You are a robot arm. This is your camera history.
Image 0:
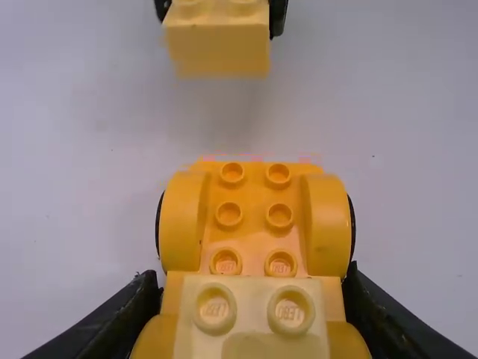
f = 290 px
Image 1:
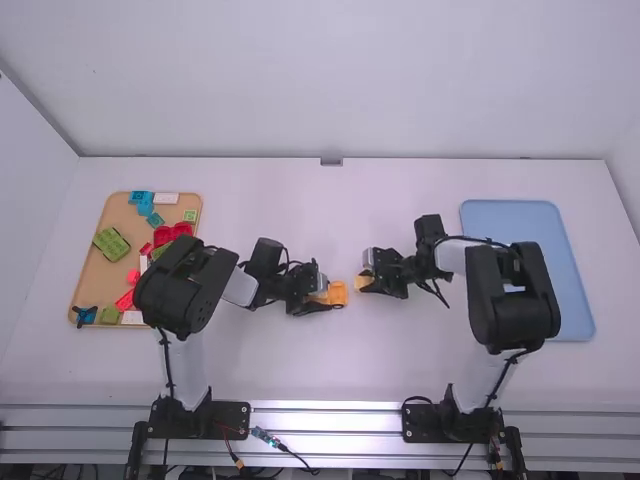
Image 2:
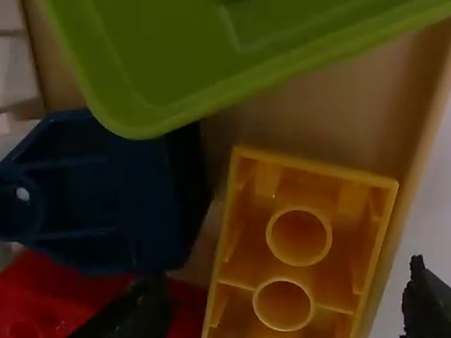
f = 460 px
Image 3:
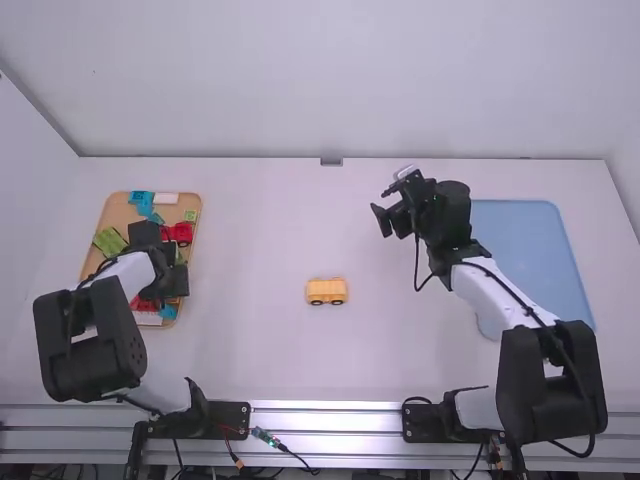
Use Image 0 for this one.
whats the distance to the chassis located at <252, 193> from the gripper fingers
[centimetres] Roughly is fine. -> approx. 3 centimeters
